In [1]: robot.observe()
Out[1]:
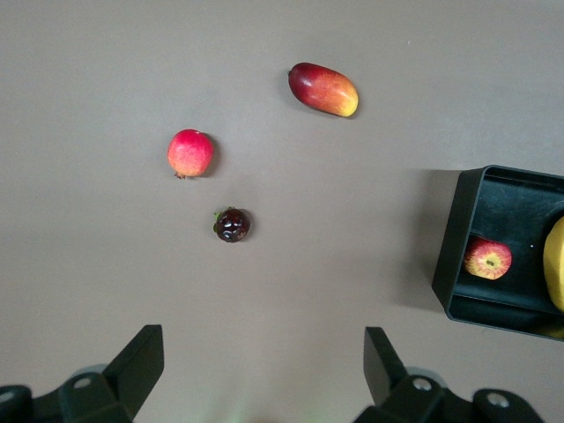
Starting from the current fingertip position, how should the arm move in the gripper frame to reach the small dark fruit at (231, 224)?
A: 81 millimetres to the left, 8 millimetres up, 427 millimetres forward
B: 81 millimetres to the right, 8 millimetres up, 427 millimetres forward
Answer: A: 81 millimetres to the left, 8 millimetres up, 427 millimetres forward
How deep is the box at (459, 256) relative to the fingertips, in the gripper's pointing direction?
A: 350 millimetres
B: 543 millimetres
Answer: A: 350 millimetres
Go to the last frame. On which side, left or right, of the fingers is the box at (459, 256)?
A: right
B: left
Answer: A: right
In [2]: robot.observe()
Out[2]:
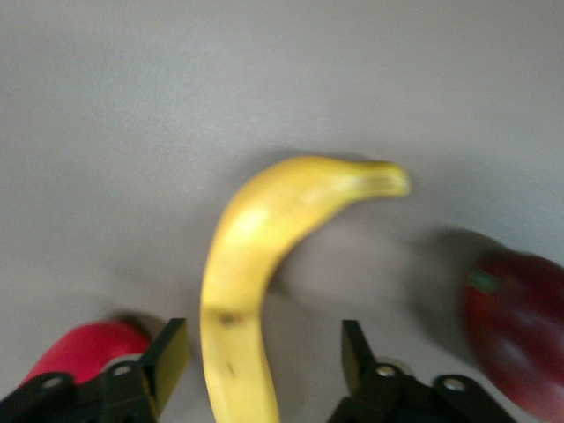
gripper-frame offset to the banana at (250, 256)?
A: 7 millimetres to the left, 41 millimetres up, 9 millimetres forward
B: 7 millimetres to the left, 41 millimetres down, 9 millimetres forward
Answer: A: 7 millimetres to the left, 41 millimetres up, 9 millimetres forward
